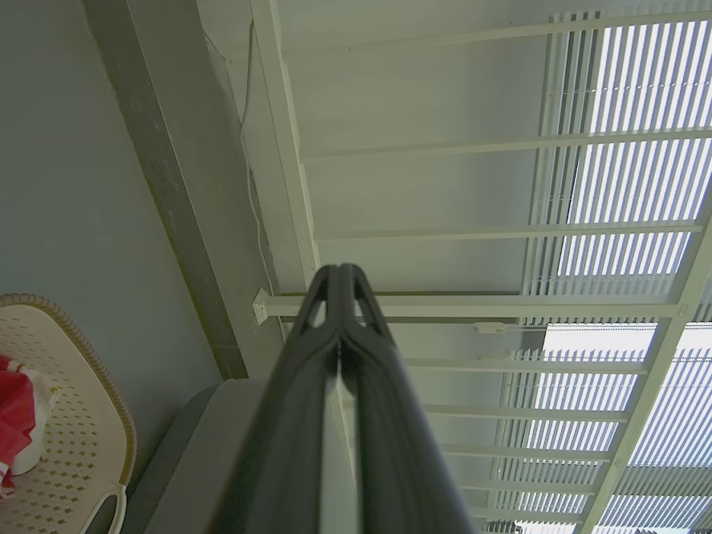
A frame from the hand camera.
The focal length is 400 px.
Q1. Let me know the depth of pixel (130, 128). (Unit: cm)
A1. 62.3 cm

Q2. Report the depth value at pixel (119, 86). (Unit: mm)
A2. 587 mm

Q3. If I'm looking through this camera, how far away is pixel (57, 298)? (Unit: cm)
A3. 49.6 cm

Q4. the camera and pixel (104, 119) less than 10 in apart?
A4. No

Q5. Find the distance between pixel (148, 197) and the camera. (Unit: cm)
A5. 68.1 cm

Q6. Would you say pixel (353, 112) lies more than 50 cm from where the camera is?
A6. Yes

